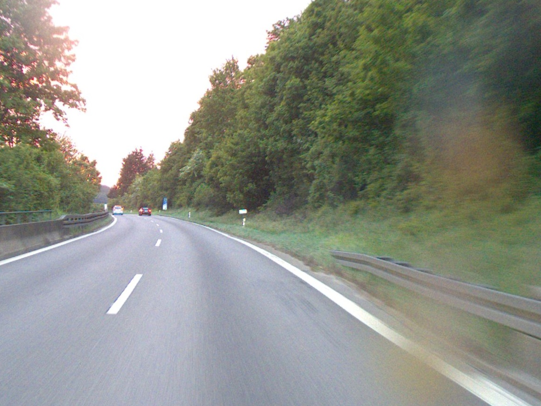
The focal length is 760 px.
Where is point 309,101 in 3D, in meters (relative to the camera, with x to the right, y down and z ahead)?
(2.78, -6.89, 54.28)

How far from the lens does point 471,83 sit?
27.2 meters

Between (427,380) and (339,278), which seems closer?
(427,380)

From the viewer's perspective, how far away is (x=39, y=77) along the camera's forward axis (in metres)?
42.1

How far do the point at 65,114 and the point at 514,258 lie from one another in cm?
3227

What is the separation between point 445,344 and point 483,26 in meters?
16.6

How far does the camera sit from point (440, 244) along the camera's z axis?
20.0m

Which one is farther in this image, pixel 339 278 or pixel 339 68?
pixel 339 68

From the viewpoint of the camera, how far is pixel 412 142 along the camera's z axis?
30.9m

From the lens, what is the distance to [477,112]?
86.5 feet

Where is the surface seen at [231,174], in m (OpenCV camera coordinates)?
(-3.54, -2.44, 68.41)

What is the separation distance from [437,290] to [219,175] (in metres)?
61.0

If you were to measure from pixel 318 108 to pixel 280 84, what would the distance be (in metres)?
7.26

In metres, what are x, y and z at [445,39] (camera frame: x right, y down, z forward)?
(6.31, -5.66, 27.90)

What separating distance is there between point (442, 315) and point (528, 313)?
239 centimetres

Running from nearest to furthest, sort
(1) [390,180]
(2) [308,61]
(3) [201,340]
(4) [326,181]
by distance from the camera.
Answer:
(3) [201,340], (1) [390,180], (4) [326,181], (2) [308,61]

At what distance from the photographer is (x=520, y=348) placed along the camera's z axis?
7.54 m

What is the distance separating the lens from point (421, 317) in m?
10.3

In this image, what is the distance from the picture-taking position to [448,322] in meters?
9.47

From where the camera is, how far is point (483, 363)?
308 inches

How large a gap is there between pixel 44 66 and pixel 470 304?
37.9 m

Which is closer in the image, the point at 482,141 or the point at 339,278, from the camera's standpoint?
the point at 339,278

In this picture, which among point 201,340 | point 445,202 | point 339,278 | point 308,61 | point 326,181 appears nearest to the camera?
point 201,340
